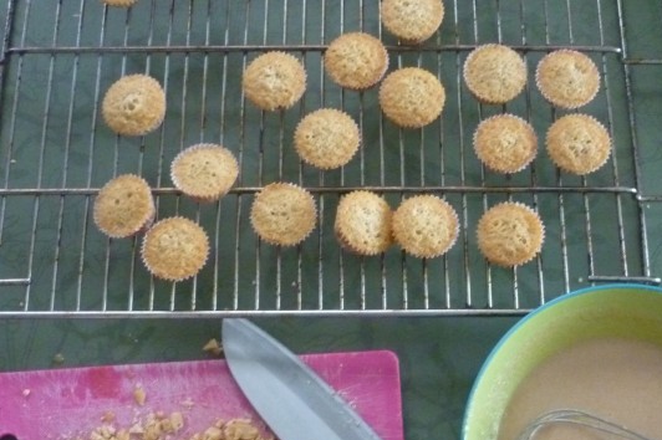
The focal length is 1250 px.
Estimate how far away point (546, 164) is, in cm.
81.7
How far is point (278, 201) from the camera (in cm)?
78.1
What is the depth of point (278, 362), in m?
0.77
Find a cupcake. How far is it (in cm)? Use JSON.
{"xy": [424, 225], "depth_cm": 77.4}
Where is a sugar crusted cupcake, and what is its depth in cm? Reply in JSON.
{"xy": [204, 172], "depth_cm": 78.9}
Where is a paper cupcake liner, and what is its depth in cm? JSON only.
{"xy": [203, 193], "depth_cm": 78.9}
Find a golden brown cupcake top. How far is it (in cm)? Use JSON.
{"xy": [176, 249], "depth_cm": 77.7}
